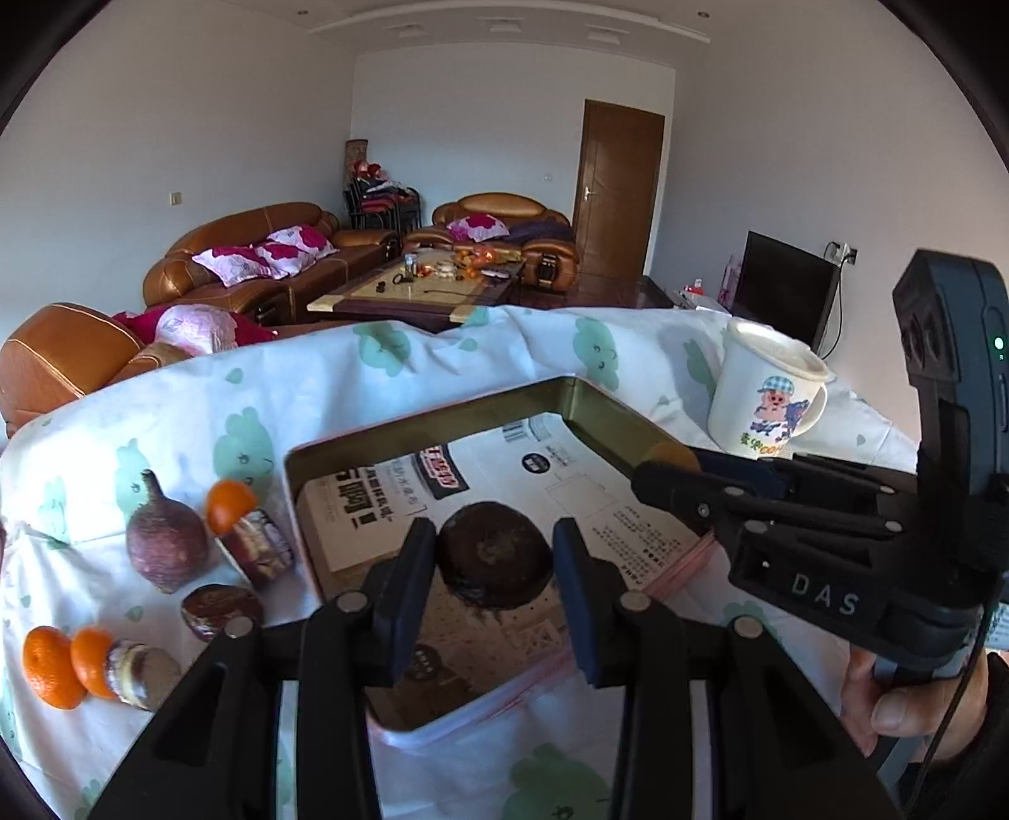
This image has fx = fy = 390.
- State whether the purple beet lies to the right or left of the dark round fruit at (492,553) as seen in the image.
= left
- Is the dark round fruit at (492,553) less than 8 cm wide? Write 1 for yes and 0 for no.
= 1
